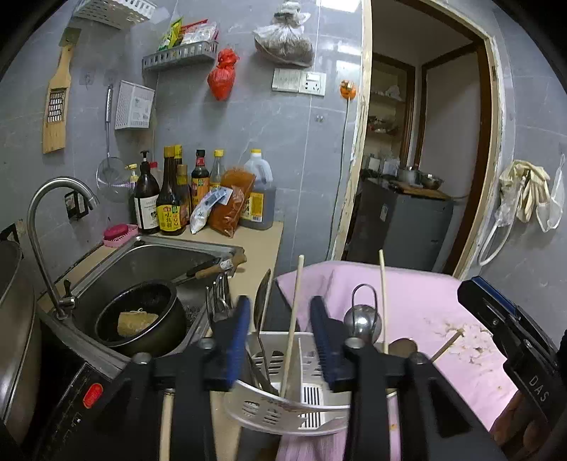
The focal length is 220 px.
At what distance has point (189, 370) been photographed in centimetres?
6.3

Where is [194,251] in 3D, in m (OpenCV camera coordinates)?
(-0.230, 0.013, 0.555)

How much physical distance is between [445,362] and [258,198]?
0.645 meters

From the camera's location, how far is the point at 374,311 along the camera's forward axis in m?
0.211

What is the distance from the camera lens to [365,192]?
4.871 ft

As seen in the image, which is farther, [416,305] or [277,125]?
[277,125]

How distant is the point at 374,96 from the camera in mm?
1561

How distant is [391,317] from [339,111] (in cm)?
62.7

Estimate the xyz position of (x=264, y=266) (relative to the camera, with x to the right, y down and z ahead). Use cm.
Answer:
(-3.7, 4.8, 52.0)

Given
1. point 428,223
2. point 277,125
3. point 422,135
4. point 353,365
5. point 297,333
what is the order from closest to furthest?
point 353,365 → point 297,333 → point 277,125 → point 428,223 → point 422,135

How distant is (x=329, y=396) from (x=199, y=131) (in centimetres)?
81.9

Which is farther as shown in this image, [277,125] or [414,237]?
[414,237]

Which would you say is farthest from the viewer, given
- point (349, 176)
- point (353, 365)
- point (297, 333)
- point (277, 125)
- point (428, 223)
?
point (428, 223)

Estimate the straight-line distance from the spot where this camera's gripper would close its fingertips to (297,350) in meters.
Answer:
0.085

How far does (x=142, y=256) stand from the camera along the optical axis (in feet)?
1.797

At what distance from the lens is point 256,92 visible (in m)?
0.587

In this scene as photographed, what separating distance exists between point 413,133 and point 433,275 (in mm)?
1727

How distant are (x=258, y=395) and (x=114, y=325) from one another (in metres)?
0.440

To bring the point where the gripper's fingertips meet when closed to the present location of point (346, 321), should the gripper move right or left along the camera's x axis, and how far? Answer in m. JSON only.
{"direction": "right", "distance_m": 0.068}

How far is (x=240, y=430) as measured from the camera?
0.616 ft

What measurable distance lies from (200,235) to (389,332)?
567 millimetres

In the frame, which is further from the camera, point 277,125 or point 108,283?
point 277,125

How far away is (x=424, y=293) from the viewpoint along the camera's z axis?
45.9 centimetres

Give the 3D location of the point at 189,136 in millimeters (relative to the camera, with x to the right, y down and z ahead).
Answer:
(-326, -398, 667)

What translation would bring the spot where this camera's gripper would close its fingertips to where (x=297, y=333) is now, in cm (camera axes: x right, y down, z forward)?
(1.7, 4.6, 6.1)

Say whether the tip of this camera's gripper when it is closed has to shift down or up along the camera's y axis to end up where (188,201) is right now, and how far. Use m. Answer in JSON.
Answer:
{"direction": "up", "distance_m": 0.183}

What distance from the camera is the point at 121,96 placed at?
1.322 feet
